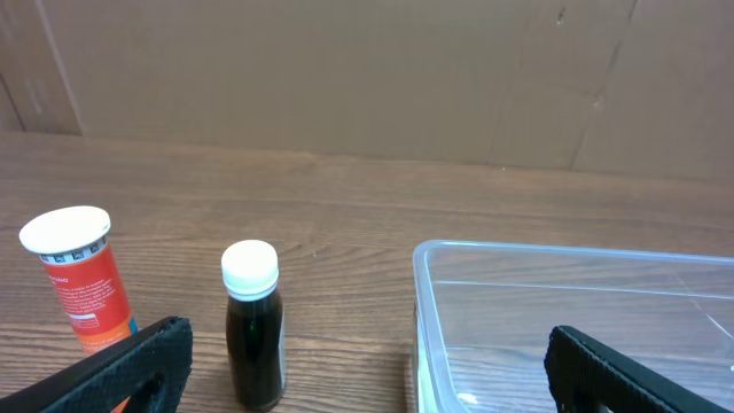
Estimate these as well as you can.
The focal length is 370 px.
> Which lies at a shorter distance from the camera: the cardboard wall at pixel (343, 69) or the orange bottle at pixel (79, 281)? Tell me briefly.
Should be the orange bottle.
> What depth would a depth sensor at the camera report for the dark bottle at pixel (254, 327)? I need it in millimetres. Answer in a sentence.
The dark bottle at pixel (254, 327) sits about 201 mm away.
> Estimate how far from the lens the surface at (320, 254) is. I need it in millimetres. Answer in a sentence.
I'd estimate 387 mm.
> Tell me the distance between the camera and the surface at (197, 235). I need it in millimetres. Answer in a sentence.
I'd say 394 mm.
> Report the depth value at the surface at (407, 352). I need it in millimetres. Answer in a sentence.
It's roughly 291 mm from the lens.
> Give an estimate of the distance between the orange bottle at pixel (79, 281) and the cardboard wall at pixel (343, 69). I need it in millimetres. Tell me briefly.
About 451 mm.
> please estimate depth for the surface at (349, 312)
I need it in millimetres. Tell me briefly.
Maybe 321 mm.
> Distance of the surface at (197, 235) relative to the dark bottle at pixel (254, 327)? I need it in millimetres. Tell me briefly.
Looks like 230 mm.
